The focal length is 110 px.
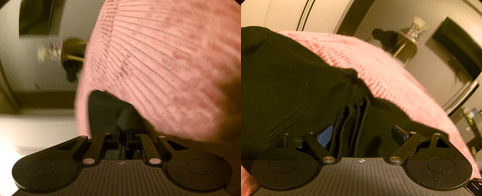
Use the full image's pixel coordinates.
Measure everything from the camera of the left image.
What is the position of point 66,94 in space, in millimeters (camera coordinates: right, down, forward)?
(-1418, -221, 2641)

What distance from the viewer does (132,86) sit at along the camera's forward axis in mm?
174

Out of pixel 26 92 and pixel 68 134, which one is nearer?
pixel 68 134

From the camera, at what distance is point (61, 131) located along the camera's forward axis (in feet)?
4.603

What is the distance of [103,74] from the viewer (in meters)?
0.286

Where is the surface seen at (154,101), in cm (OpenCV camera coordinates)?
(4.0, -0.1, 13.4)

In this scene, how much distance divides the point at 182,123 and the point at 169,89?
0.122 feet

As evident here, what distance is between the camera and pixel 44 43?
1361 millimetres

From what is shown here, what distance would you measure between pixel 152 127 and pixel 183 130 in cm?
4.5

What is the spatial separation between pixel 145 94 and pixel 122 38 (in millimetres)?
128

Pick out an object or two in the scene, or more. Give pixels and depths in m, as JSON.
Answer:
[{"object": "black pants", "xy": [105, 111], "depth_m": 0.191}, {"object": "pink bedspread", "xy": [165, 60], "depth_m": 0.113}]

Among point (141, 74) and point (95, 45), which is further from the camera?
point (95, 45)

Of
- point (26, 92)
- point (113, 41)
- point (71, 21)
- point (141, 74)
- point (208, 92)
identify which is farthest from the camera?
point (26, 92)

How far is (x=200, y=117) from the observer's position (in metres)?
0.081

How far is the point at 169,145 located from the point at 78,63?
6.379 ft

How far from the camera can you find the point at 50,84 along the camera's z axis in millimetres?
2208

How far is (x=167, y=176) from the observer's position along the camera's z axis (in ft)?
0.146

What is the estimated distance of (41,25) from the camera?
1028mm
